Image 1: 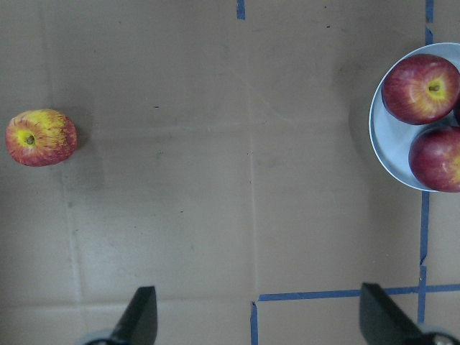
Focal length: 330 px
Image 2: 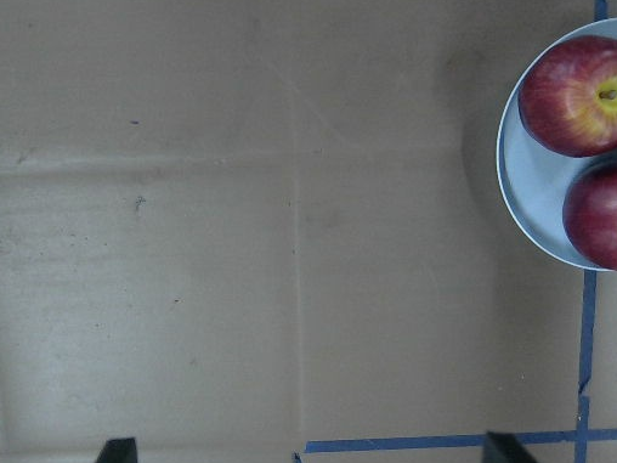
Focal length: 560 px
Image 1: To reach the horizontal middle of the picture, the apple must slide right.
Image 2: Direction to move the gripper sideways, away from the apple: left.
